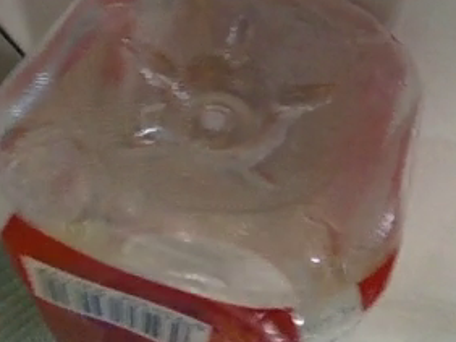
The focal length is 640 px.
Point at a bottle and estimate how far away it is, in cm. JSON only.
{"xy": [194, 154], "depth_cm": 8.5}
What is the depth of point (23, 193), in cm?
8.1
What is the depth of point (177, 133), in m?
0.087
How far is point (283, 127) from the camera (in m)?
0.088
